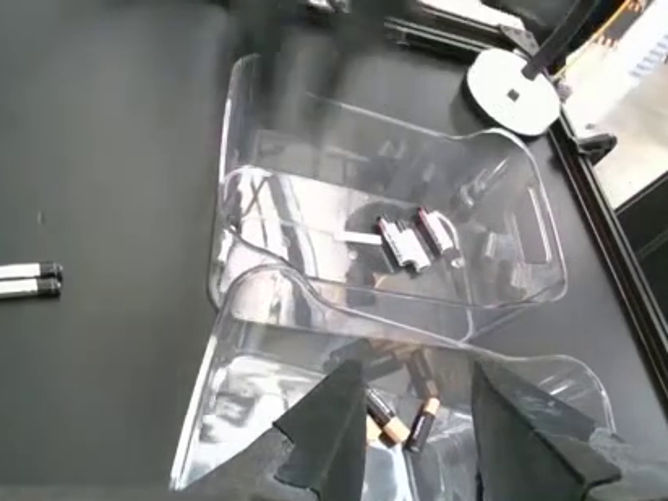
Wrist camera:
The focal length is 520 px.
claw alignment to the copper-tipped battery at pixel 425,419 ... 3cm to the right, 16cm down
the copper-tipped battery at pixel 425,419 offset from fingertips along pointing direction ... 23cm
